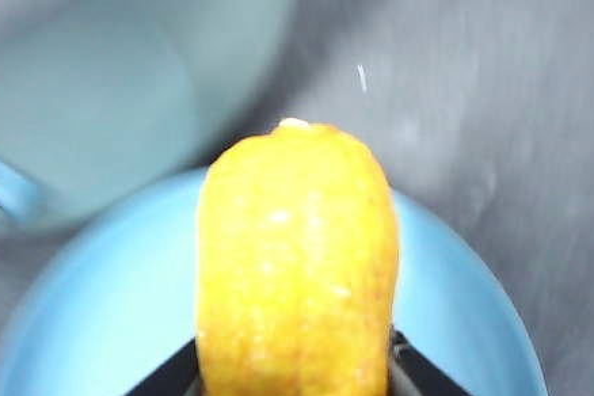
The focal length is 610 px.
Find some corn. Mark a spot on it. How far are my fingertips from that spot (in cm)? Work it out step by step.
Where the fingertips would meet: pixel (296, 344), depth ≈ 13.4 cm
Corn: pixel (293, 337), depth ≈ 9.4 cm
Ahead = object depth - fingertip depth = 9.4 - 13.4 = -4.0 cm
Right of the fingertips ≈ 0.0 cm
Down from the fingertips ≈ -0.9 cm
Distance = √(ahead² + right² + down²) = √((-4.0)² + 0.0² + (-0.9)²) = 4.1 cm
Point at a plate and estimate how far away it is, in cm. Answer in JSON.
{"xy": [57, 351], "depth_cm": 24.5}
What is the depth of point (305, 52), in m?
0.29
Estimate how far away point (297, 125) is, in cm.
11.7
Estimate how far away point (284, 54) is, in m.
0.29
